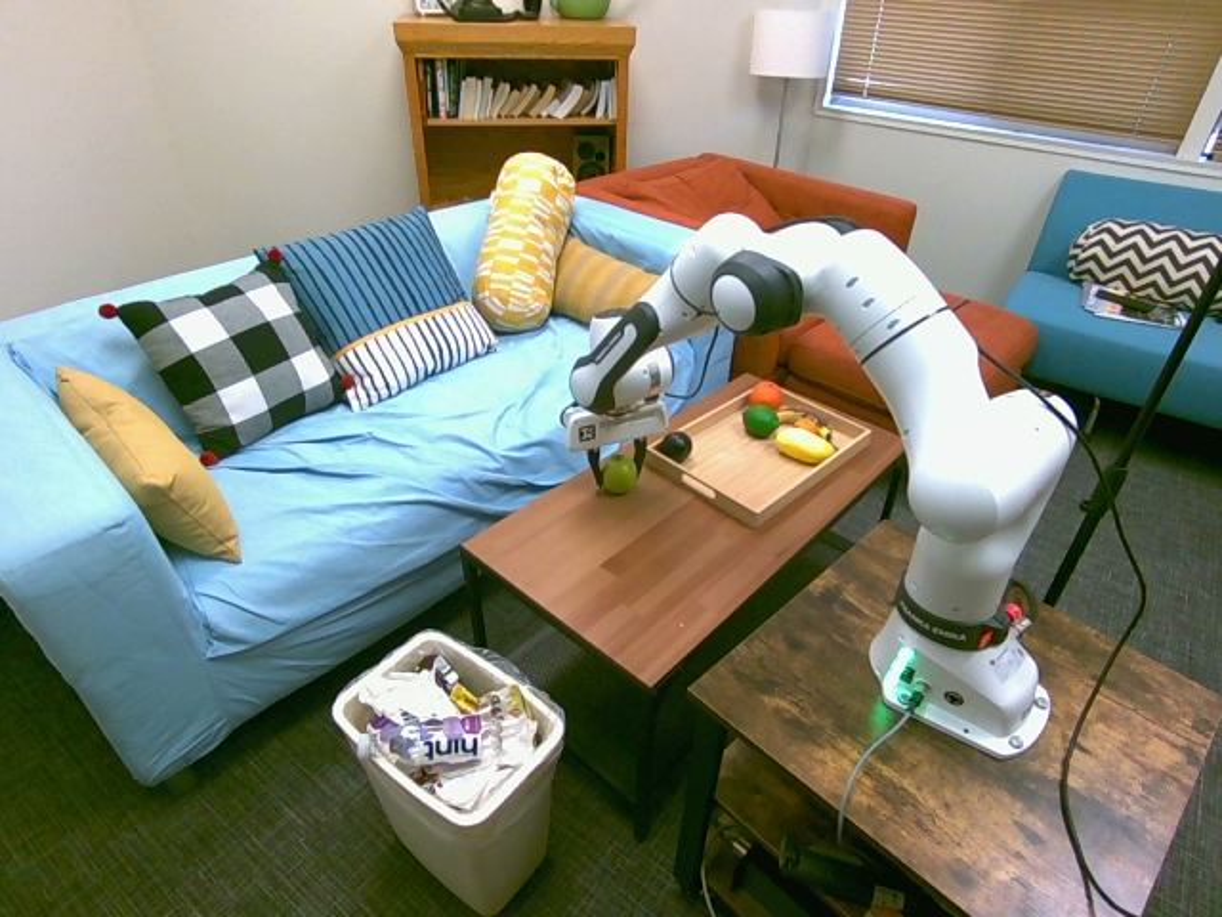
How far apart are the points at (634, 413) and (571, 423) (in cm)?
12.2
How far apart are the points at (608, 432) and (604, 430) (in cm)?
0.9
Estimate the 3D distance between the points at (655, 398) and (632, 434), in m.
0.09
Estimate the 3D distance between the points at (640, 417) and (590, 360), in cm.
25.1
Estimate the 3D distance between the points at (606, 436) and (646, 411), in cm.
8.8
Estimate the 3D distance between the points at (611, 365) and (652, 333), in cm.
10.3
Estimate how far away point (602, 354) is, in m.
1.17
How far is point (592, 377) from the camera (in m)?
1.20
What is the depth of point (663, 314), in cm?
107.3
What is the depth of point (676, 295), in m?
1.05
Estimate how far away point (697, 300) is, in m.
1.04
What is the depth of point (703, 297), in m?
1.03
